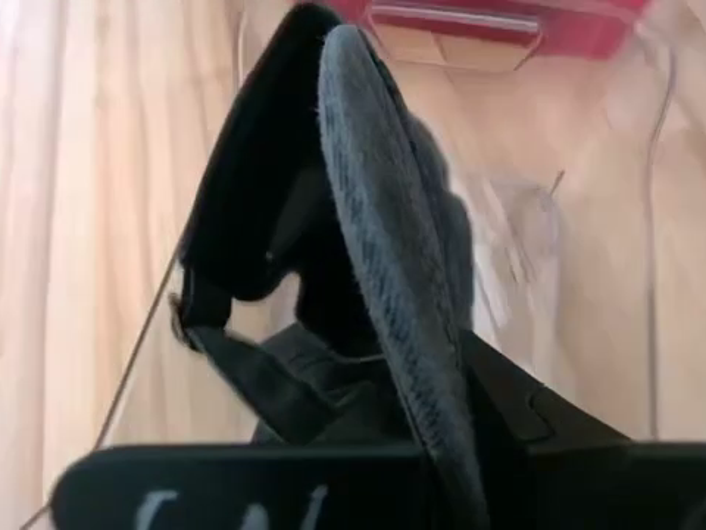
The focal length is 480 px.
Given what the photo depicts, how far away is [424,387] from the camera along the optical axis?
71 mm

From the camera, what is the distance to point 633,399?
22.0 centimetres

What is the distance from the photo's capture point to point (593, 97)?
0.972 ft

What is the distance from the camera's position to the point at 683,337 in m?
0.229

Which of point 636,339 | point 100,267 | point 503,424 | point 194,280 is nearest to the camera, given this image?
point 503,424

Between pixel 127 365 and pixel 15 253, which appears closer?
pixel 127 365

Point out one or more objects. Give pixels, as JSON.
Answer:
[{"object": "clear bin", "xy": [652, 221]}]

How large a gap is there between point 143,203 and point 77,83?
4.68 inches

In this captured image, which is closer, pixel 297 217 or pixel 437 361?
pixel 437 361

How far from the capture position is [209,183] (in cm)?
14.8

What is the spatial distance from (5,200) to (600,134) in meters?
0.369

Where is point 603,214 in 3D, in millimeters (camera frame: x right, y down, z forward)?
(145, -30, 262)

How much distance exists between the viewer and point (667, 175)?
0.268m

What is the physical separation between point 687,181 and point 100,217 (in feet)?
1.149

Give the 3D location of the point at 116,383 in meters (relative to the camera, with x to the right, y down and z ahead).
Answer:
(-0.119, 0.060, 0.253)

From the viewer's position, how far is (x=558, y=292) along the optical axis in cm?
24.6

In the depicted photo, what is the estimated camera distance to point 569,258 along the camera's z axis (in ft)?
0.832

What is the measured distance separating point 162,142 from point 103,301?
0.108 meters
